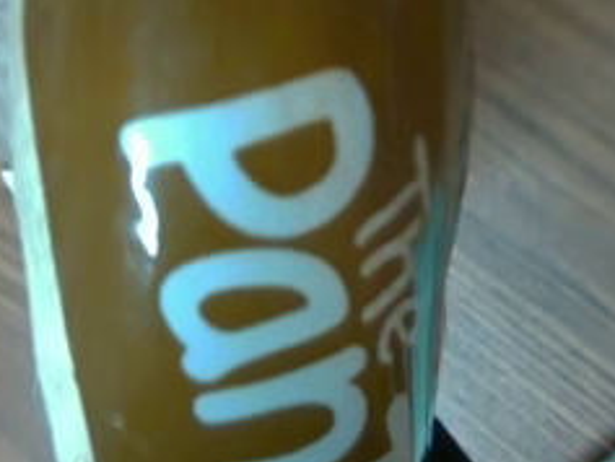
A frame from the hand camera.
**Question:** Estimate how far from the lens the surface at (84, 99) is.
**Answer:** The surface at (84, 99) is at a depth of 5.4 cm.

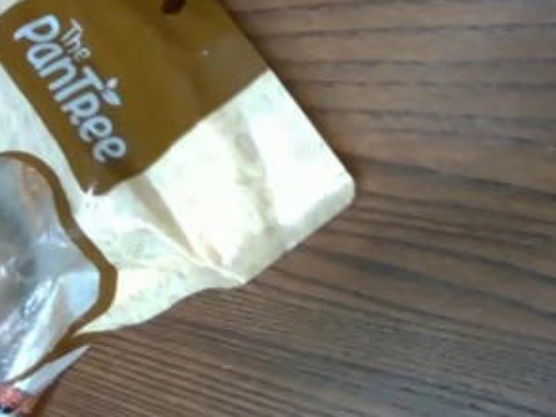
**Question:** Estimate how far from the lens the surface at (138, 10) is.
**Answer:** The surface at (138, 10) is at a depth of 18.8 cm.

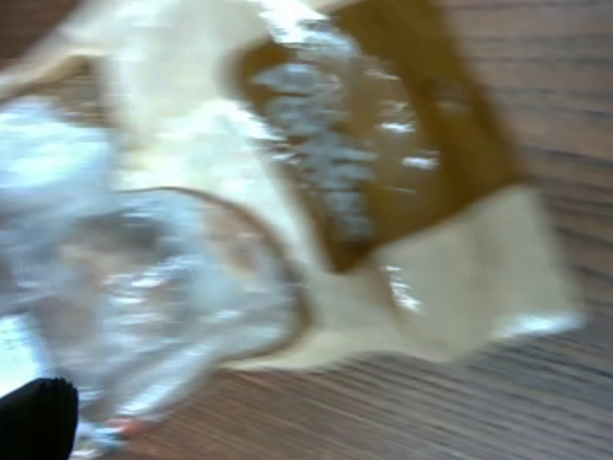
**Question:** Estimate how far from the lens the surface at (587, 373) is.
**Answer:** The surface at (587, 373) is at a depth of 16.9 cm.

